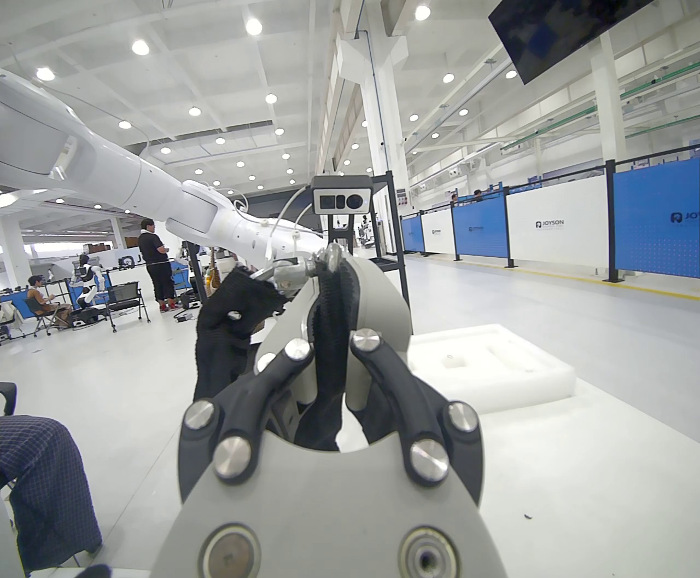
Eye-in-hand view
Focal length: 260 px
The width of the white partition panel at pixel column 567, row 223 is 113.1 cm.
